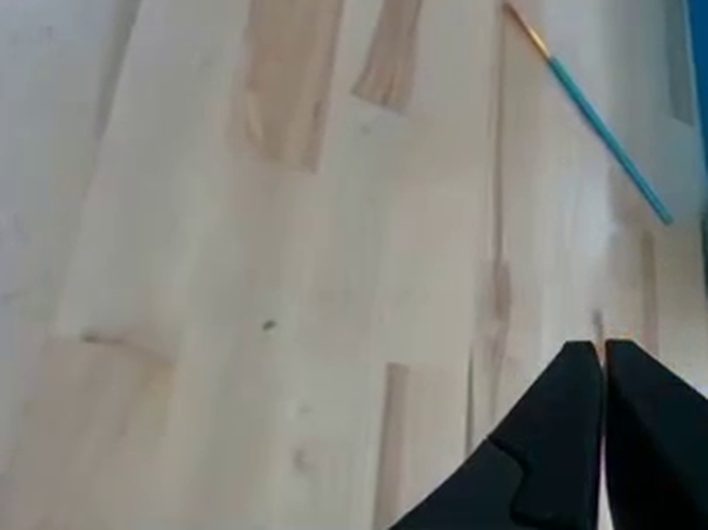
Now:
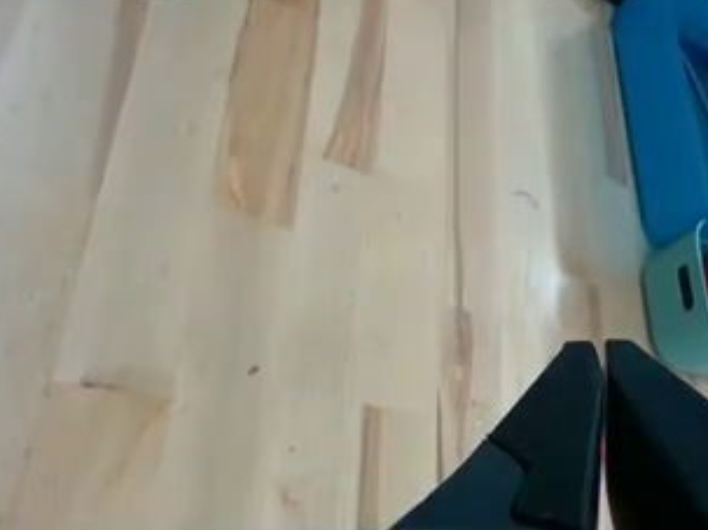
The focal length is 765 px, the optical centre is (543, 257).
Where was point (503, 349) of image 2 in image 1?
[544, 303]
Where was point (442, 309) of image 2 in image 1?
[478, 260]
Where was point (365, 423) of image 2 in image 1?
[389, 383]
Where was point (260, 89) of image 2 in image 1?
[284, 19]
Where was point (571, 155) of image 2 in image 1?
[630, 91]
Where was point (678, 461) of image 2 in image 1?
on the gripper
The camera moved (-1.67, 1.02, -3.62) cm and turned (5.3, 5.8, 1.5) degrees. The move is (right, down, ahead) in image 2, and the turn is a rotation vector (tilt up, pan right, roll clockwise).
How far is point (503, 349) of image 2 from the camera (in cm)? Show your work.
Match in image 1: (544, 303)
Lens distortion: small
Without the rotation = (544, 303) rotated by (-5.3, -5.8, -1.5) degrees = (468, 376)
Parallax in x = 468 − 503 = -35 px
Pixels from centre = 468 − 543 = -75 px
Depth = (focal length × move right − pixels from centre × move ahead) / parallax = (765 × (-1.67) − (-75) × (-3.62)) / (-35) = (-1277.55 − 271.5) / (-35) = -1549.05 / (-35) = 44.3 cm
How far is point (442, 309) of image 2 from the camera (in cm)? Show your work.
Match in image 1: (478, 260)
Lens distortion: small
Without the rotation = (478, 260) rotated by (-5.3, -5.8, -1.5) degrees = (400, 334)
Parallax in x = 400 − 442 = -42 px
Pixels from centre = 400 − 543 = -143 px
Depth = (focal length × move right − pixels from centre × move ahead) / parallax = (765 × (-1.67) − (-143) × (-3.62)) / (-42) = (-1277.55 − 517.66) / (-42) = -1795.21 / (-42) = 42.7 cm
